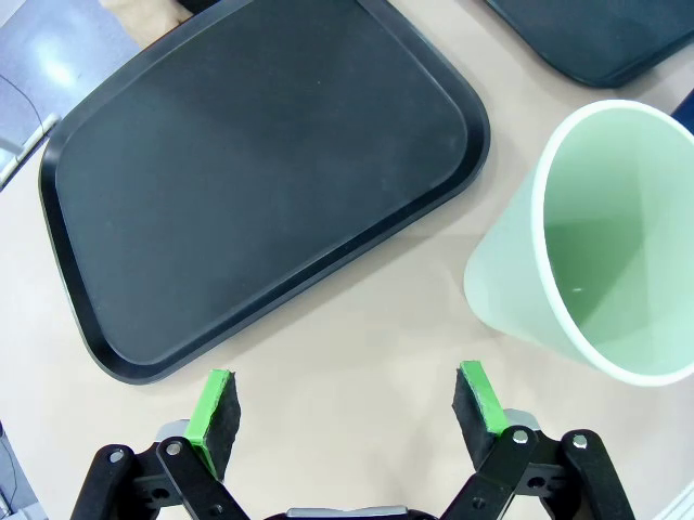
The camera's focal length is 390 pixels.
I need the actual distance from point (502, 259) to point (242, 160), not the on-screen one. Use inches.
8.0

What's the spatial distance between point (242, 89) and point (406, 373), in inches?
9.5

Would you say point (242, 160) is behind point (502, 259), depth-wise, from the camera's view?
Yes

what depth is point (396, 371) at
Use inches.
9.6

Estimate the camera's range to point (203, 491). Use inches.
2.9

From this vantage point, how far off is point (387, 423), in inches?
9.5

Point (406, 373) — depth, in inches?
9.6

